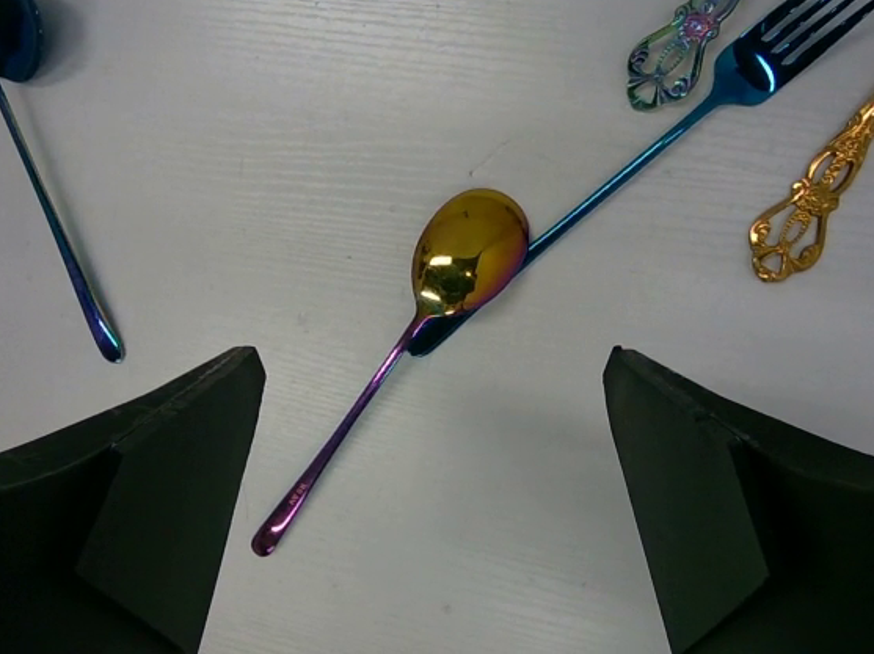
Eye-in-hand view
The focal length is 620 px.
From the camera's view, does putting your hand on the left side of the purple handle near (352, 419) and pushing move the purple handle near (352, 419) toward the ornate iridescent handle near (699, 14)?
yes
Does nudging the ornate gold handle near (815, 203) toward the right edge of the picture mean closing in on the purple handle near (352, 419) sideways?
no
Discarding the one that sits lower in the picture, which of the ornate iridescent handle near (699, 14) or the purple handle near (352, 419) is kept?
the ornate iridescent handle
